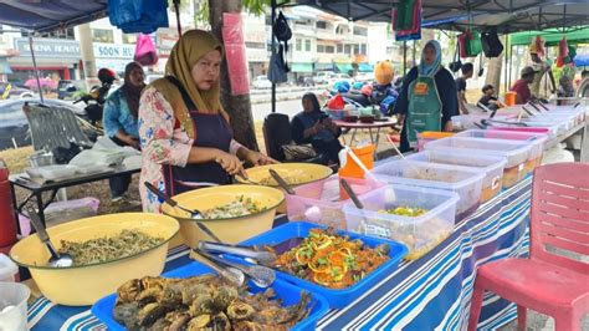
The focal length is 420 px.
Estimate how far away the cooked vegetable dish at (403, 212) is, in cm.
129.6
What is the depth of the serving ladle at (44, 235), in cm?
95.9
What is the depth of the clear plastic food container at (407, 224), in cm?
124.6
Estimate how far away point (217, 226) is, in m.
1.229
